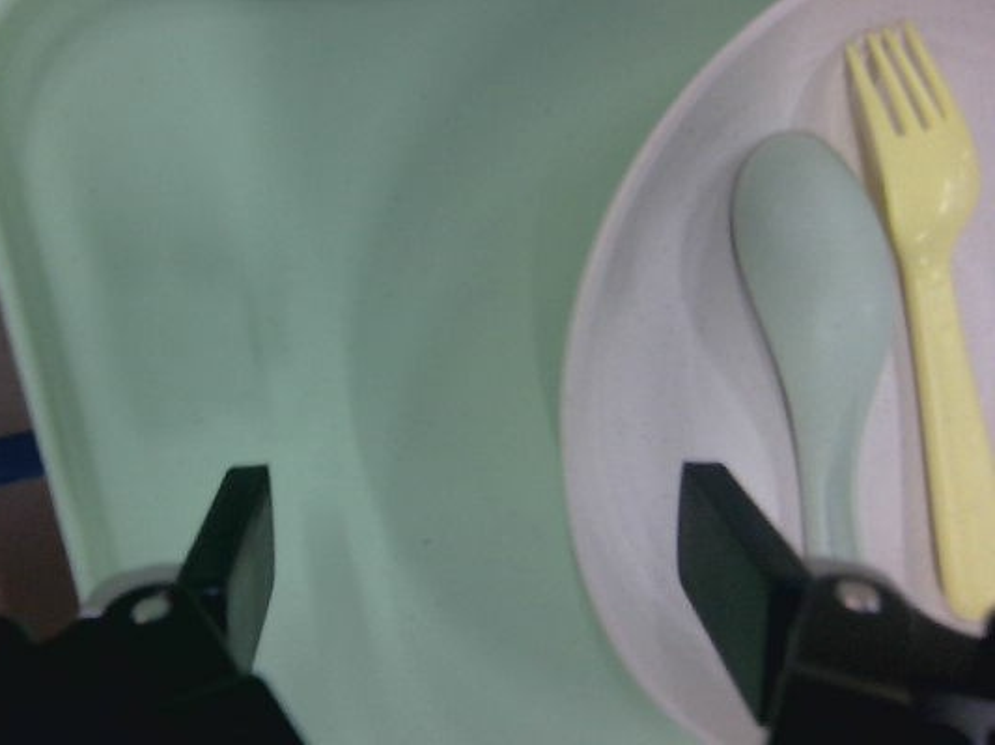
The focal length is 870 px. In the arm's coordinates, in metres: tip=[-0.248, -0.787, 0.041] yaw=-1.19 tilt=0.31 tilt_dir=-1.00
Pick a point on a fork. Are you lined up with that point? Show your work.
Fork: pixel (917, 142)
Where the gripper would land: (419, 445)
Error right in the image ~ 0.113 m
Error up in the image ~ 0.065 m
Image right, in the arm's axes = (cos(yaw), sin(yaw)) = (cos(-1.19), sin(-1.19)) = (0.372, -0.928)
Image up, in the arm's axes = (-sin(yaw), cos(yaw)) = (0.928, 0.372)
Move = error right * image right + error up * image up = 0.113 * (0.372, -0.928) + 0.065 * (0.928, 0.372) = (0.102, -0.081) m
New position = tip + move = (-0.248, -0.787) + (0.102, -0.081) = (-0.146, -0.868) m
Length of the move = sqrt(0.102**2 + (-0.081)**2) = 0.130 m
Lined up (within 0.02 m)? 0.130 >= 0.02, so no
